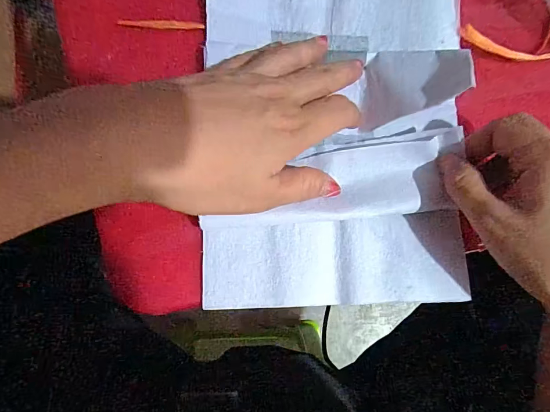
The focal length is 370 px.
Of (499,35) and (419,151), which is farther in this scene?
(499,35)

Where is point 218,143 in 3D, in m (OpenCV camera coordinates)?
(-0.025, -0.027, 0.168)

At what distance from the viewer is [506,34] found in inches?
11.60

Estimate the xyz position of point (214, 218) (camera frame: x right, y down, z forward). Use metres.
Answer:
(-0.039, 0.009, 0.241)

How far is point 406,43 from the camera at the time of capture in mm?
267

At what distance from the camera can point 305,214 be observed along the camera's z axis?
0.792 ft

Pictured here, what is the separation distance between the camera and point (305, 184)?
215 millimetres

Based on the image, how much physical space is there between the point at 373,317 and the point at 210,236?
0.60 m

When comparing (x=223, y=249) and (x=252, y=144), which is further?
(x=223, y=249)

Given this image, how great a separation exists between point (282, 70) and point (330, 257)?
0.12 meters

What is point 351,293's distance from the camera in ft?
0.77

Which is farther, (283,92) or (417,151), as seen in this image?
(417,151)

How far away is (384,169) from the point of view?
24.4cm

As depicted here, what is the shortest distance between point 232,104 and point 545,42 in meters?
0.27

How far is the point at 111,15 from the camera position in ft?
0.83

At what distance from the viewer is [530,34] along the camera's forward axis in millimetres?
293

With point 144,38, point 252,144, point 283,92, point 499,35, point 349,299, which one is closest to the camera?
point 252,144

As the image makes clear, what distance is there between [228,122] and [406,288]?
15.6 centimetres

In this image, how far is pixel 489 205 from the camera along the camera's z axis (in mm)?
202

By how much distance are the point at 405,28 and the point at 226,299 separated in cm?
22.7

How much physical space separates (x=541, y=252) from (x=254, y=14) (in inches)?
9.20

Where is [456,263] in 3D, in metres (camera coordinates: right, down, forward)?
(0.126, 0.040, 0.242)

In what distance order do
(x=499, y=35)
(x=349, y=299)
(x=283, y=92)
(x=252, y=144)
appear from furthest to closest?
(x=499, y=35) > (x=349, y=299) > (x=283, y=92) > (x=252, y=144)
